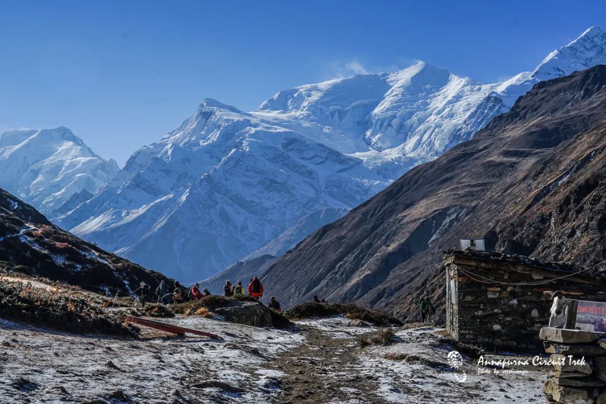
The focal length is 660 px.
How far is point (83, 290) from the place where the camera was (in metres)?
30.8

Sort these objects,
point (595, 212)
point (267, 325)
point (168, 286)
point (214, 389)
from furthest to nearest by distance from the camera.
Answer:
point (595, 212), point (168, 286), point (267, 325), point (214, 389)

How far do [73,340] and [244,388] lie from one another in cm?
418

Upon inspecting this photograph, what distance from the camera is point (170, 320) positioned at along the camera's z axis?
20641 mm

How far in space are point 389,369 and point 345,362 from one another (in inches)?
66.2

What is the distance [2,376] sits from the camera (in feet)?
32.4

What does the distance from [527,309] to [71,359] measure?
1463cm

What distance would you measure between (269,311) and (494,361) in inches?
415

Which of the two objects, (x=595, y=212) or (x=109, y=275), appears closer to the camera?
(x=109, y=275)

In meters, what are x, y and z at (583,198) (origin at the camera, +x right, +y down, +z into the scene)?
(30.57, -0.34, 72.06)

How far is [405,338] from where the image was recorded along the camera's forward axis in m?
22.6

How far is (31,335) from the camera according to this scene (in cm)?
1359

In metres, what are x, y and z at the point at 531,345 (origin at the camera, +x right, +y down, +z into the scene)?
(7.25, 4.57, 21.00)

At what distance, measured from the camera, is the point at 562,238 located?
68.2 metres

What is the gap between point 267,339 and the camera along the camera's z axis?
21.0 m

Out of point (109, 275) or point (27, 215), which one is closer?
point (109, 275)

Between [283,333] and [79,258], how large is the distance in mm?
29783

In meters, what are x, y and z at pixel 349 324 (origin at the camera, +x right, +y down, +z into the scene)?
(2.09, 5.55, 29.95)

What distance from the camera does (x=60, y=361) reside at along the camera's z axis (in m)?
11.6

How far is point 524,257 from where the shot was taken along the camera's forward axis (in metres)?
22.0

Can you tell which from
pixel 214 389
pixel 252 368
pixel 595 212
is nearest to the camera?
pixel 214 389

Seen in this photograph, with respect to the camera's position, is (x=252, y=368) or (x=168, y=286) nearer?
(x=252, y=368)

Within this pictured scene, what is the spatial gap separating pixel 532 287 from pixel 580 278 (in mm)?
1583
